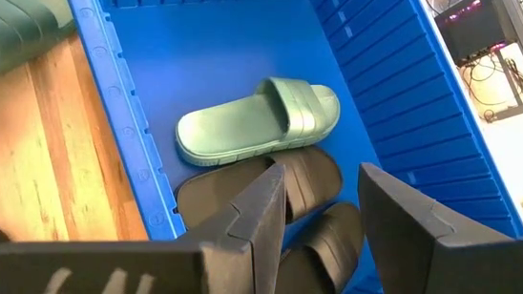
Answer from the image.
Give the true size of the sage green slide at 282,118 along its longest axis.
Approximately 25.1 cm.
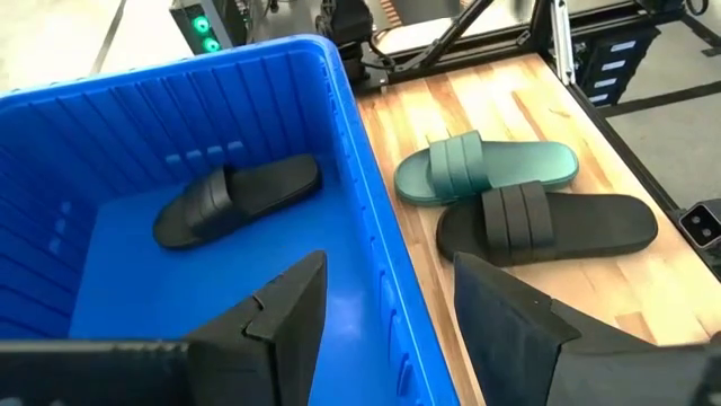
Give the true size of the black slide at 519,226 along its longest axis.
Approximately 27.0 cm.
